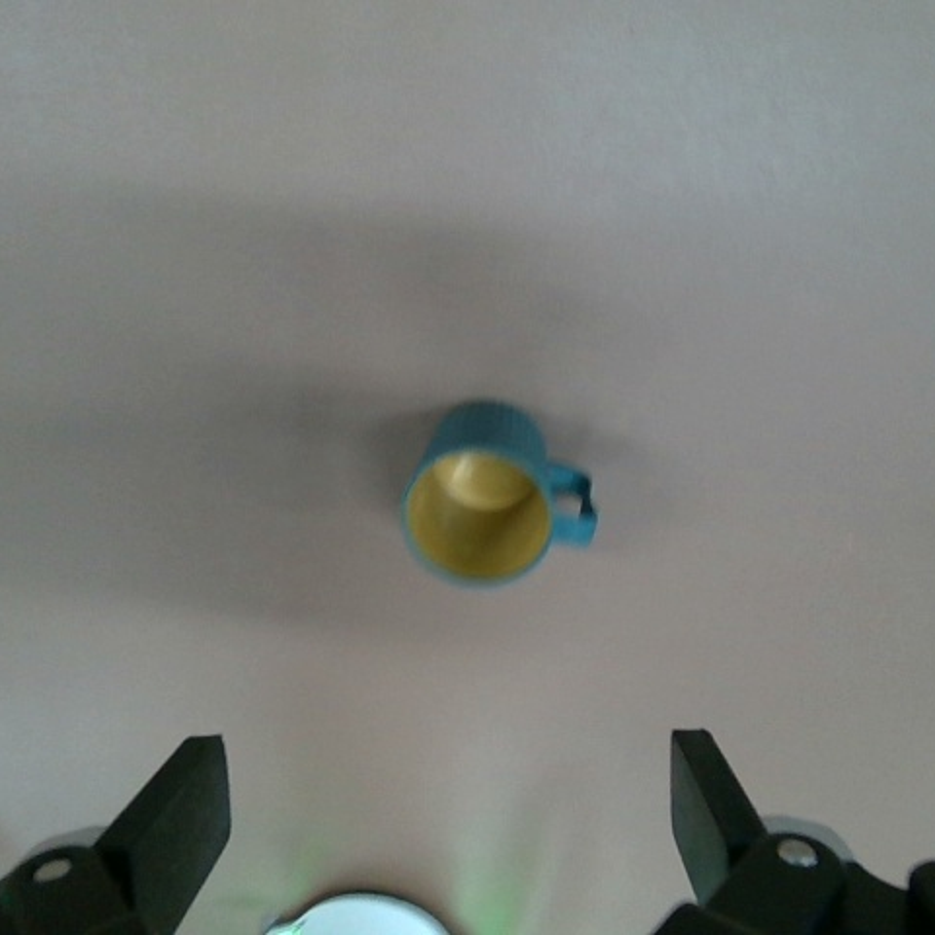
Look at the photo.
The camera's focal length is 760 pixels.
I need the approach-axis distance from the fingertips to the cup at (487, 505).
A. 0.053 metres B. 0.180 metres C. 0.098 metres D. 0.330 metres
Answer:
D
